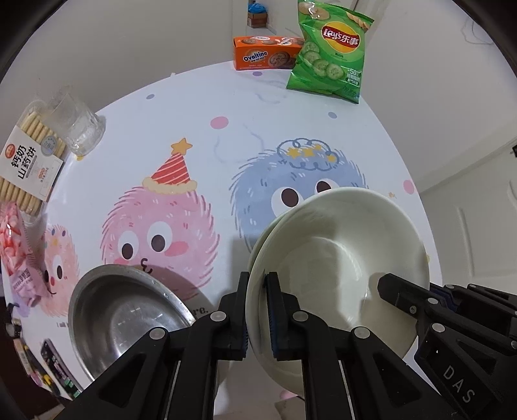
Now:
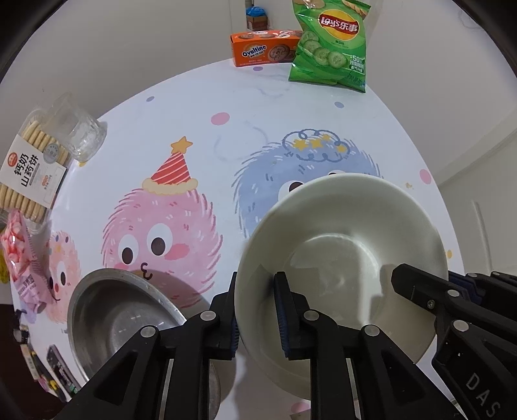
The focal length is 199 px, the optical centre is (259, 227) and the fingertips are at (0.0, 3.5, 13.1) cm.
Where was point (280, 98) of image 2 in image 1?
[277, 105]
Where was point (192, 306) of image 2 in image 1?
[191, 299]
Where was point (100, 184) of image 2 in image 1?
[99, 180]
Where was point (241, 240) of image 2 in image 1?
[236, 239]
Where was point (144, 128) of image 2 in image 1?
[144, 126]
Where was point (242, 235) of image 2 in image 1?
[238, 234]
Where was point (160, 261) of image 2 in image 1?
[160, 257]
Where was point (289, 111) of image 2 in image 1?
[284, 119]
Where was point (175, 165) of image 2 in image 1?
[176, 166]
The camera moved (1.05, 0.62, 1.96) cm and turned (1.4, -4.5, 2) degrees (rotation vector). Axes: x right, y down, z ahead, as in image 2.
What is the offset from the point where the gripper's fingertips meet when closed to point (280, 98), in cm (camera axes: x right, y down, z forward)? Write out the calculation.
In image 1: (277, 105)
Lens distortion: too large to triangulate
Depth by eye ~ 23.3 cm
Right of the camera ~ 2.8 cm
Down from the camera ~ -17.8 cm
Offset = (right, down, depth) - fingertips = (2.8, -17.8, 23.3) - (0.0, 3.5, 13.1) = (2.8, -21.3, 10.2) cm
Between the fingers? no
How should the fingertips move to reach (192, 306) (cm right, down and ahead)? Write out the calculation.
In image 1: (191, 299)
Lens distortion: large, but it has little effect on this depth
Without the rotation = (191, 299) rotated by (-1.4, 4.5, -2) degrees = (210, 305)
Shift in x = 210 - 192 = 18 px
Pixels from centre = 210 - 259 = -49 px
Depth = (focal length * move right - pixels from centre * move ahead) / shift = (199 * 1.05 - (-49) * 1.96) / 18 = (208.95 - (-96.04)) / 18 = 304.99 / 18 = 16.9 cm
Right of the camera ~ -6.3 cm
Down from the camera ~ 7.4 cm
Offset = (right, down, depth) - fingertips = (-6.3, 7.4, 16.9) - (0.0, 3.5, 13.1) = (-6.3, 3.9, 3.8) cm
Between the fingers? no
